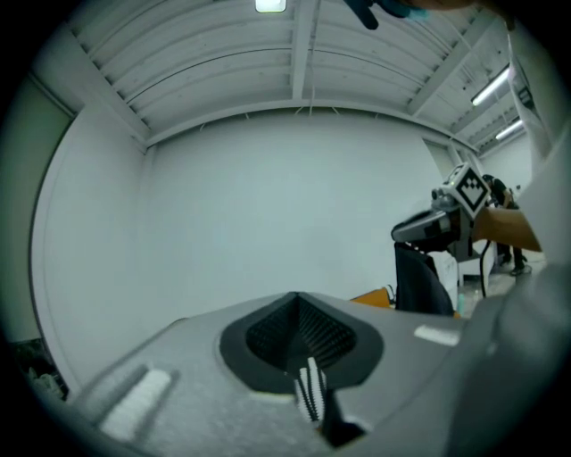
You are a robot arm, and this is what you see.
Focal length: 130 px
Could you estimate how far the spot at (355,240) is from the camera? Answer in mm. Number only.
1345
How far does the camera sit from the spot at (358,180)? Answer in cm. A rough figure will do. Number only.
146
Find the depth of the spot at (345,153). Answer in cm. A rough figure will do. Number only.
151
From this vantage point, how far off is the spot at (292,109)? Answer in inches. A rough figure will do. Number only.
62
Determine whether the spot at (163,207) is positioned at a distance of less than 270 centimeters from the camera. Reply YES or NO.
YES
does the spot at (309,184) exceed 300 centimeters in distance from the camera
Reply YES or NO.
NO
